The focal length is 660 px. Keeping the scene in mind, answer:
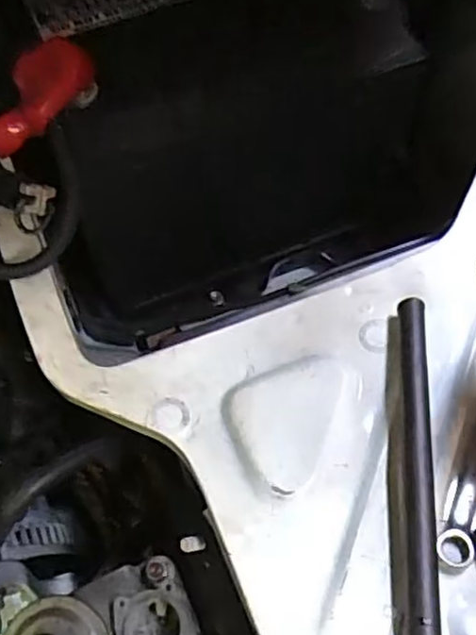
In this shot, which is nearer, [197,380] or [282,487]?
[282,487]

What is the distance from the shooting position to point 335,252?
60.2cm

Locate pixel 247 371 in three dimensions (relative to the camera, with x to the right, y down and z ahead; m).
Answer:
(0.006, 0.033, 0.400)

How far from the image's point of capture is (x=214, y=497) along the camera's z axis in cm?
34.8

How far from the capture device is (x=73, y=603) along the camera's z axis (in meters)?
0.358

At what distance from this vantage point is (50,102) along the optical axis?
37.8 centimetres

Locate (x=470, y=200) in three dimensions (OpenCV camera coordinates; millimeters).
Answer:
(154, -77, 449)

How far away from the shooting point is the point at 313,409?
1.247 ft

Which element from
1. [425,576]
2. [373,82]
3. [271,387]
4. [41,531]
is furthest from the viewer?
[41,531]

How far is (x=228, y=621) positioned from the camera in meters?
0.372

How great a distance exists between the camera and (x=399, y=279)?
1.392 ft

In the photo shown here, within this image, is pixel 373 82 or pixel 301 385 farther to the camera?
pixel 373 82

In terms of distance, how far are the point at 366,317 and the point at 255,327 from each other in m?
0.069

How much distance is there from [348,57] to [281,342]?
20.7cm

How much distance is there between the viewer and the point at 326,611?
310 millimetres

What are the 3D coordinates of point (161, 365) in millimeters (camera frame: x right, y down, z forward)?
(-46, 29, 398)

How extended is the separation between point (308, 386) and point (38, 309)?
0.556 feet

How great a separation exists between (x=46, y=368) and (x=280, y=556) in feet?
0.581

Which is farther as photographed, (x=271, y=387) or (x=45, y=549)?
(x=45, y=549)

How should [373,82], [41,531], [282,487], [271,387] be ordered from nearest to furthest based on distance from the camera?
[282,487] < [271,387] < [373,82] < [41,531]

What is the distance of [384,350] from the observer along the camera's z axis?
15.84 inches

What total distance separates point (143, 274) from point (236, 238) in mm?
85

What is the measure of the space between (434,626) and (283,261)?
1.192 ft
